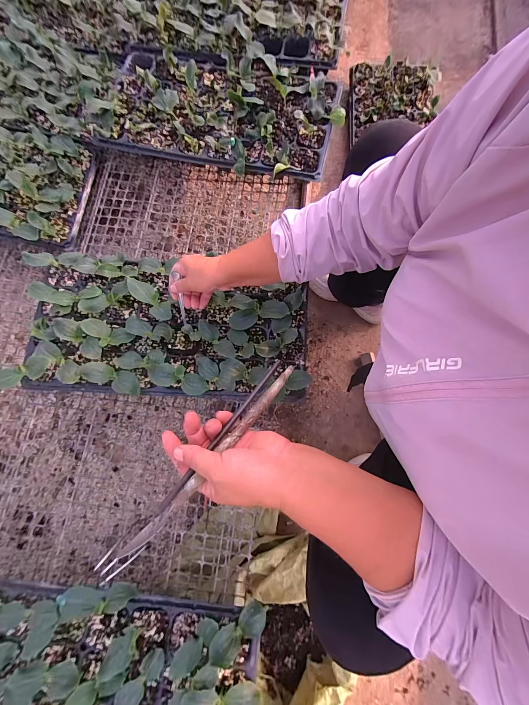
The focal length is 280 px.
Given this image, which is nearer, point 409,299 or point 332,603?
point 409,299

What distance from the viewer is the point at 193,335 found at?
47.9cm

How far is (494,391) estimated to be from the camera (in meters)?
0.165

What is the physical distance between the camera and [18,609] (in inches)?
17.60

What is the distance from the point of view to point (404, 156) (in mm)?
226

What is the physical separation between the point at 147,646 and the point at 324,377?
22.04 inches

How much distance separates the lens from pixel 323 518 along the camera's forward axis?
223 mm

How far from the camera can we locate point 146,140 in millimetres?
611

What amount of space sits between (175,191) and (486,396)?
0.987 meters

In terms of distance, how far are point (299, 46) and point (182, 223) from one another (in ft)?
1.706

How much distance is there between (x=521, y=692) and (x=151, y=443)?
2.397ft

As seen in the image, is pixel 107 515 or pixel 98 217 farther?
pixel 98 217

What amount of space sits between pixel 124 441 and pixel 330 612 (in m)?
0.643

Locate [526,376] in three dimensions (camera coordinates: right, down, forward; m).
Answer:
(0.150, 0.013, 0.151)

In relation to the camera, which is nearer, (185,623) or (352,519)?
(352,519)

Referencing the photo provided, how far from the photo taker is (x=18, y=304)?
2.888 feet

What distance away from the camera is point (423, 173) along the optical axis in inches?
8.11

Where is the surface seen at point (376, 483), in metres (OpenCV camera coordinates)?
(0.101, 0.115, 0.247)

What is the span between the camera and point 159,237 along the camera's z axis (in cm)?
87.5

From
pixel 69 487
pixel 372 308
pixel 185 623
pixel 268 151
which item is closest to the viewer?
pixel 185 623

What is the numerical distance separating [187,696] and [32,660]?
22.3 cm

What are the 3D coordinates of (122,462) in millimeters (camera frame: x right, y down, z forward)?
(-351, 274, 751)

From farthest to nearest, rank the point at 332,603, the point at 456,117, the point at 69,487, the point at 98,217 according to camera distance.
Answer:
the point at 98,217 → the point at 69,487 → the point at 332,603 → the point at 456,117
